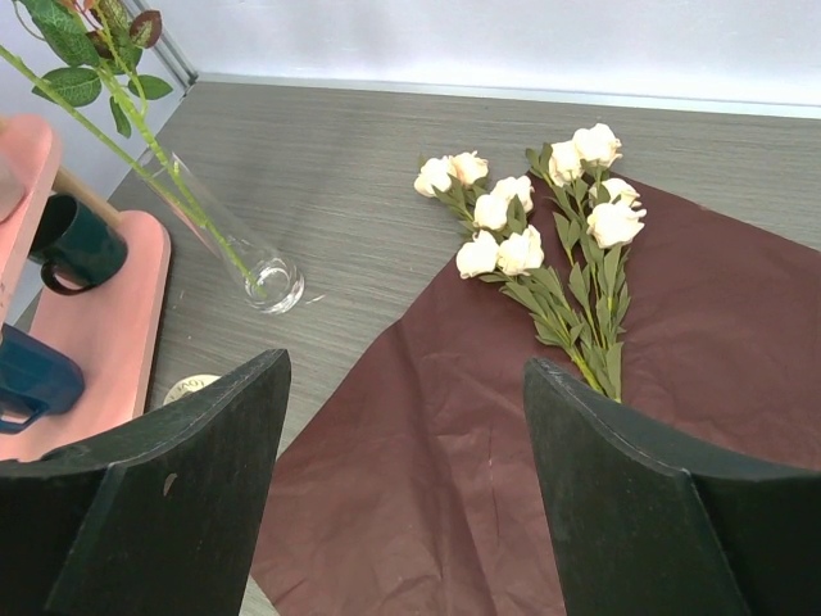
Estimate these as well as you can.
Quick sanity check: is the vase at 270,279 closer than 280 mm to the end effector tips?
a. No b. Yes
a
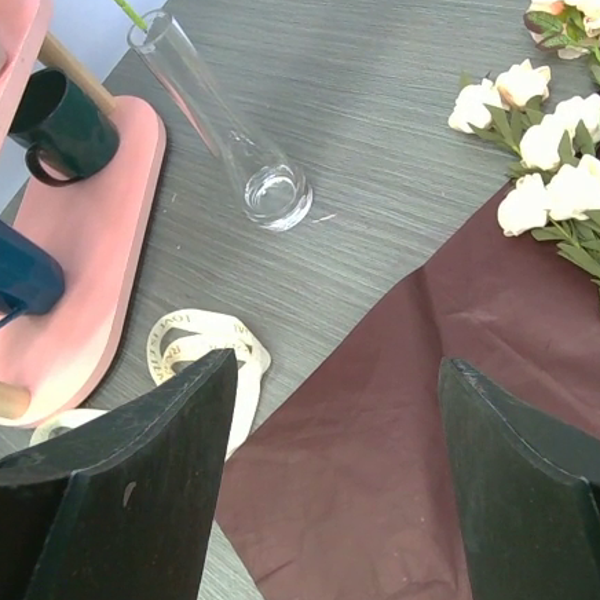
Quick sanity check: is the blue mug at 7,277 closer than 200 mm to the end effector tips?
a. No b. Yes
a
